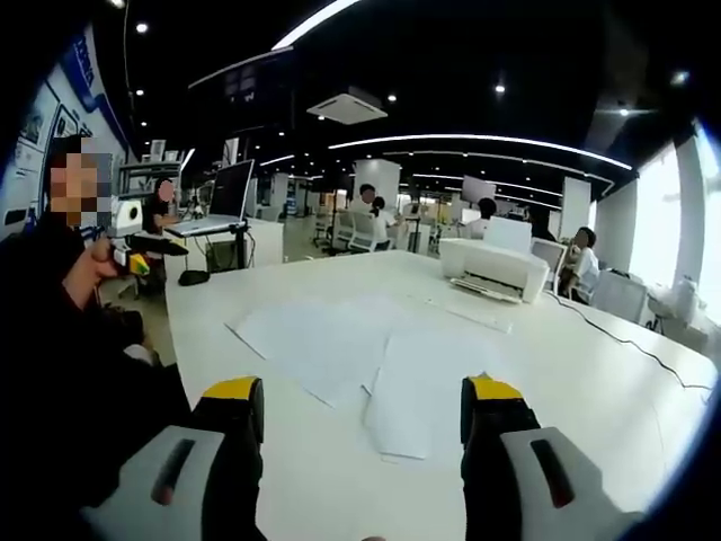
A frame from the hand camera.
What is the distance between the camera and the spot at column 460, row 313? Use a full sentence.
In this image, the depth of the spot at column 460, row 313 is roughly 1.8ft.

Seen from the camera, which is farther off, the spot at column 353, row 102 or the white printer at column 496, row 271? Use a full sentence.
Out of the spot at column 353, row 102 and the white printer at column 496, row 271, the one further from the camera is the spot at column 353, row 102.

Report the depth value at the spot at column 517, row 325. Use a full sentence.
The range from the camera to the spot at column 517, row 325 is 1.6ft.

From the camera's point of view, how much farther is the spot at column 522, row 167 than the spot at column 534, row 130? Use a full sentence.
From the viewpoint, the spot at column 522, row 167 is farther than the spot at column 534, row 130 by approximately 5.7ft.

